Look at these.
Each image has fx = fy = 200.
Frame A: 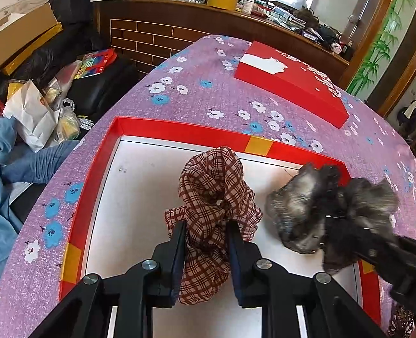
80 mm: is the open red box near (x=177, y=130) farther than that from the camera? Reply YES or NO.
YES
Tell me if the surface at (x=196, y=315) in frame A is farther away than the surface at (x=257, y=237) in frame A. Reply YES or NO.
NO
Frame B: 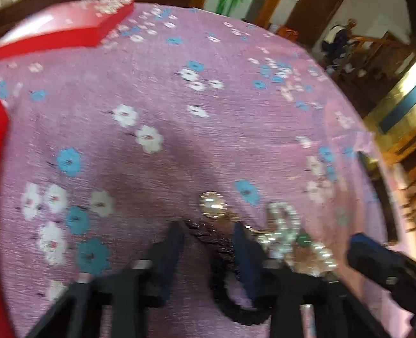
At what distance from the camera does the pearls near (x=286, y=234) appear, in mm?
141
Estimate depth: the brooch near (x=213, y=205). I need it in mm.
145
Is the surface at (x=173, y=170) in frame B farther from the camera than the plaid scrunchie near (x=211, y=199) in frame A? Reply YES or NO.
YES
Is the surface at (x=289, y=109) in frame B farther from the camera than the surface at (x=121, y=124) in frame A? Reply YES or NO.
YES
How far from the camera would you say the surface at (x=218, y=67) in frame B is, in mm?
258
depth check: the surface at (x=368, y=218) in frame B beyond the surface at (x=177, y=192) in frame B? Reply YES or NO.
YES
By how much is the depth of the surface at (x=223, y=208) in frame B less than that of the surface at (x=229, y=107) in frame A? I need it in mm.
124
